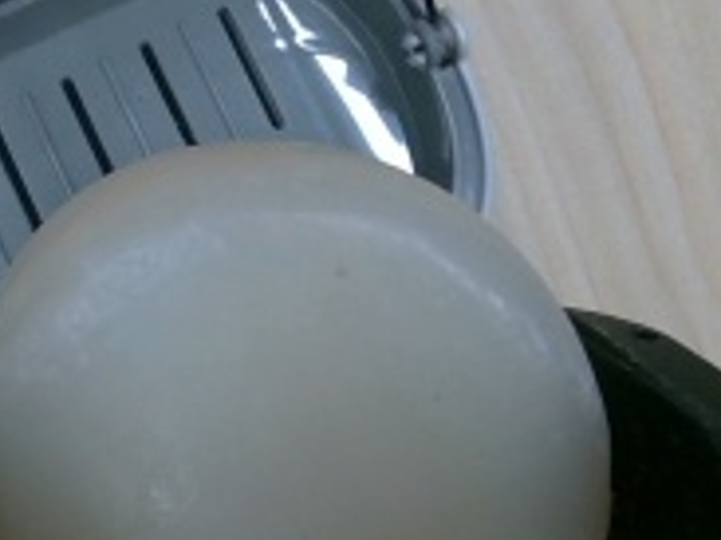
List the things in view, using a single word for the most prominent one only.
Soap
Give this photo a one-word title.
Smoothness
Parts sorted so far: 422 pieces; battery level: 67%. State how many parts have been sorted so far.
422 pieces have been sorted so far.
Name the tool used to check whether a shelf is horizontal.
A spirit level
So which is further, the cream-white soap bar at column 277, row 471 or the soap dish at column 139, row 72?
The soap dish
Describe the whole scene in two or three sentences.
A smooth, rounded, cream-white object that looks like a bar of soap fills much of the view. Behind it is a shiny grey dish with dark slots, resting on a pale wood-grain surface. A dark shape, probably part of the gripper, shows at the right edge.
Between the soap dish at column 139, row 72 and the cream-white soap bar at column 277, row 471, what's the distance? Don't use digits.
Thirteen centimetres
